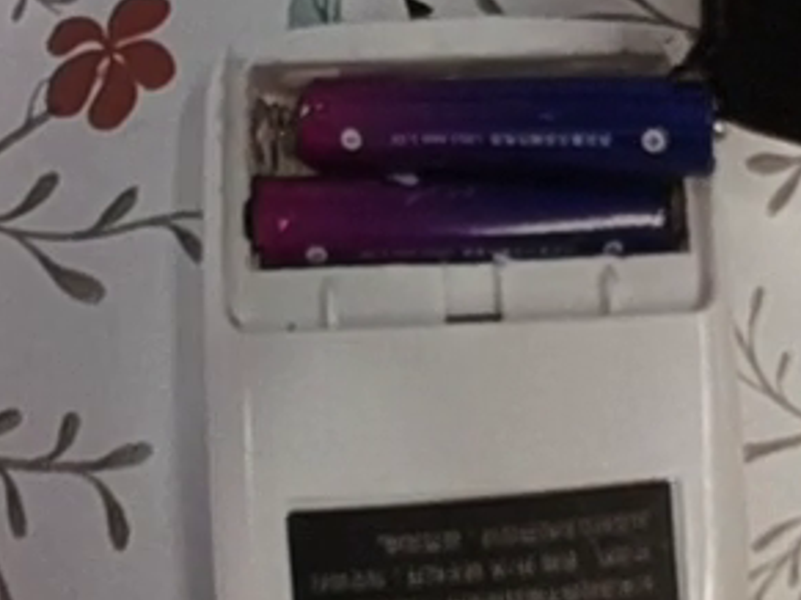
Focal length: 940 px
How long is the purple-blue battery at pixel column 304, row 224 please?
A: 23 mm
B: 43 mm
B: 43 mm
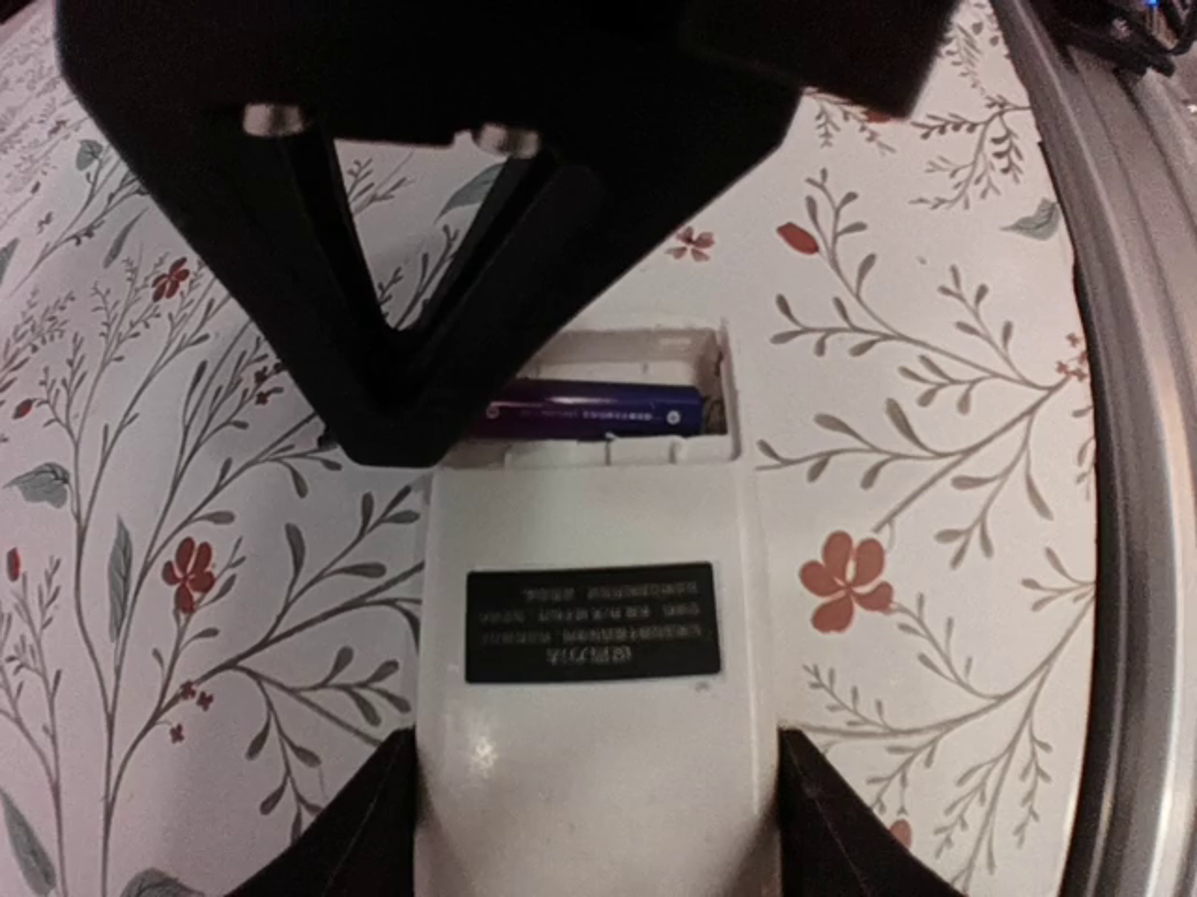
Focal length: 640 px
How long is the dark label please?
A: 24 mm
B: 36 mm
B: 36 mm
